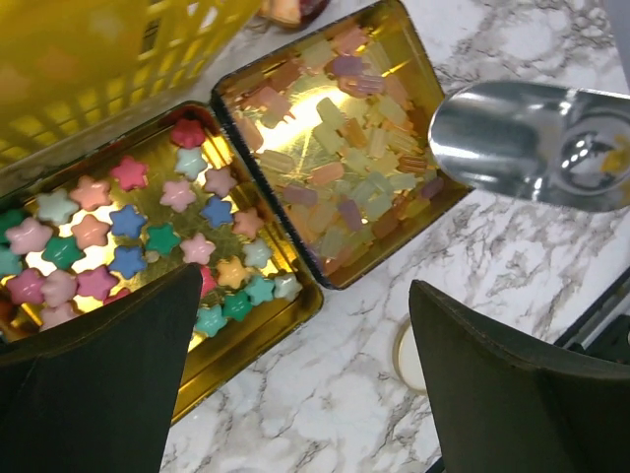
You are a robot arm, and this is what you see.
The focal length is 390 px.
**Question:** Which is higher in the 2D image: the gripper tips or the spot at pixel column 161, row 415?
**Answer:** the gripper tips

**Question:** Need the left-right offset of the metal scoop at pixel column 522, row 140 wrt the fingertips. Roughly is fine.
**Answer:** 11 cm right

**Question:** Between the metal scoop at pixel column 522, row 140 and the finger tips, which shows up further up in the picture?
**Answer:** the metal scoop at pixel column 522, row 140

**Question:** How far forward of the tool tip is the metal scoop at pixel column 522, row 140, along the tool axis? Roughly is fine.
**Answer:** 8 cm

